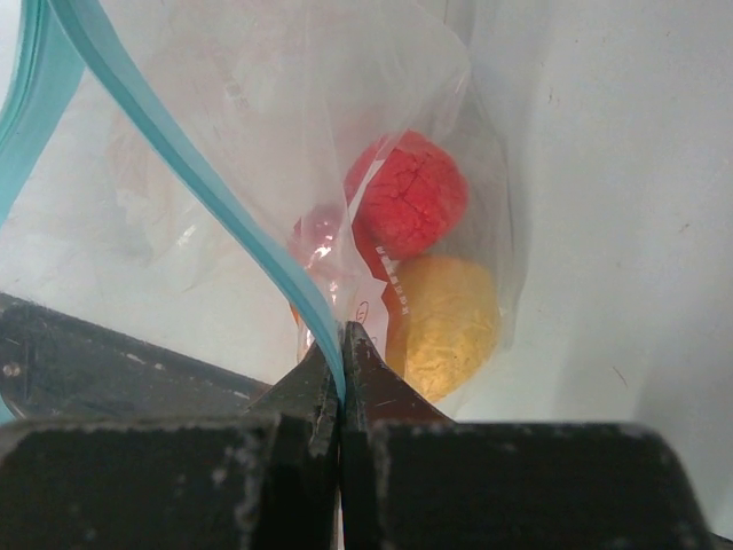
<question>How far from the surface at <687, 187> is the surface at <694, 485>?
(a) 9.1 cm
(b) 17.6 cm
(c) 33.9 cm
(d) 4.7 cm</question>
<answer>b</answer>
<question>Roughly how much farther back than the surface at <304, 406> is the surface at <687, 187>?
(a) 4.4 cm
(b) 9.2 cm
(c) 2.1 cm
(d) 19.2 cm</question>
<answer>d</answer>
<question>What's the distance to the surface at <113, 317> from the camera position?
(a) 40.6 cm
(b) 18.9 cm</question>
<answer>a</answer>
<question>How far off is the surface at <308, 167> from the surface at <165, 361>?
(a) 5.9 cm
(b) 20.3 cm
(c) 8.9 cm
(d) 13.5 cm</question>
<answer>b</answer>
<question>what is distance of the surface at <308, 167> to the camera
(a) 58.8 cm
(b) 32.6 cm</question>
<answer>b</answer>
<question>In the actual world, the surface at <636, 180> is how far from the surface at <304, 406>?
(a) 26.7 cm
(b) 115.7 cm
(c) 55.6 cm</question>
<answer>a</answer>
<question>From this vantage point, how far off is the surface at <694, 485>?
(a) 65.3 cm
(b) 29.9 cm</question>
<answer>b</answer>
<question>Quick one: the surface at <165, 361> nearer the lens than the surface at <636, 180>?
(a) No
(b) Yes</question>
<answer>a</answer>
